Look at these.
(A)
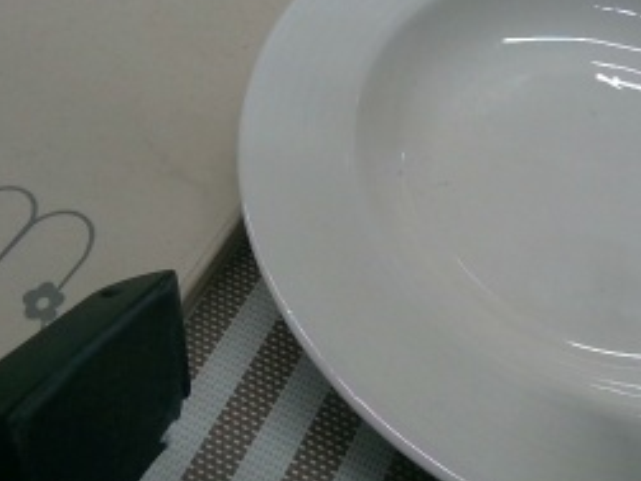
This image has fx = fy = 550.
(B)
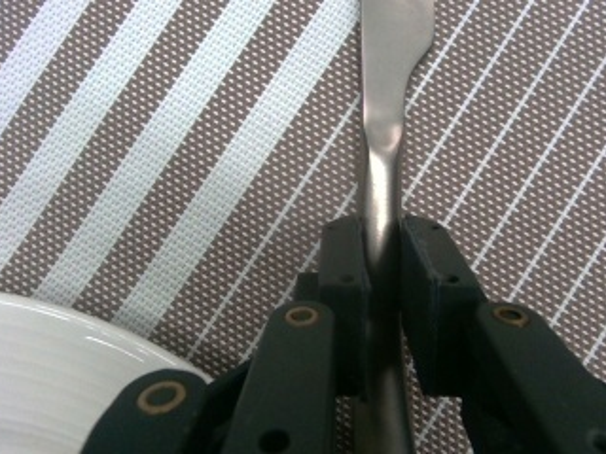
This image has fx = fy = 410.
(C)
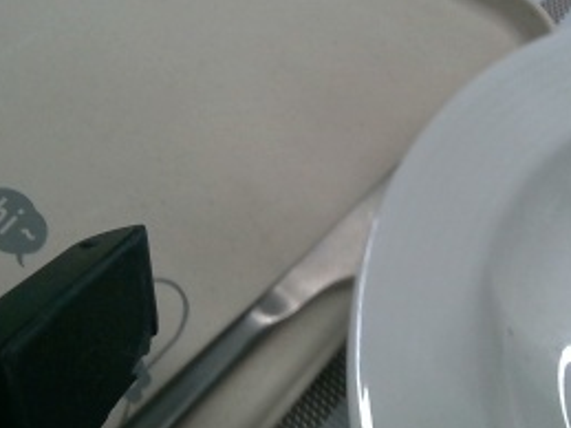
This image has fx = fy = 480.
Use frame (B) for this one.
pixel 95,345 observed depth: 3in
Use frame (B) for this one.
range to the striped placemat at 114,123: 5in
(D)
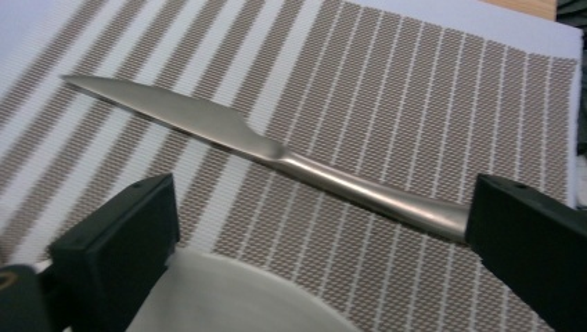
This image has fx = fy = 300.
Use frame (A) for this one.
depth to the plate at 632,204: 6in
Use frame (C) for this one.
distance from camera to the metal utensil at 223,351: 5in
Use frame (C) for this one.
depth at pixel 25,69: 8in
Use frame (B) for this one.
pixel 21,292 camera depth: 5in
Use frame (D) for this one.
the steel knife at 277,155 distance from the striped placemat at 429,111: 3in
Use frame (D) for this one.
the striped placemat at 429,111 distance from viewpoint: 6in
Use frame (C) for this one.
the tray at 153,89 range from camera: 7in
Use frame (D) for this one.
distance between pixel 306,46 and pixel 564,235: 6in
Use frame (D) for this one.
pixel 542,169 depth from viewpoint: 6in
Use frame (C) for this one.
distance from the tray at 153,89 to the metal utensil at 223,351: 4in
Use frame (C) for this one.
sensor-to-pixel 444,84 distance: 7in
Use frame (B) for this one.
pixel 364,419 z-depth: 3in
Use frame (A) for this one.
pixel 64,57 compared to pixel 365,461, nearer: pixel 365,461
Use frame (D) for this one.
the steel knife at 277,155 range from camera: 6in
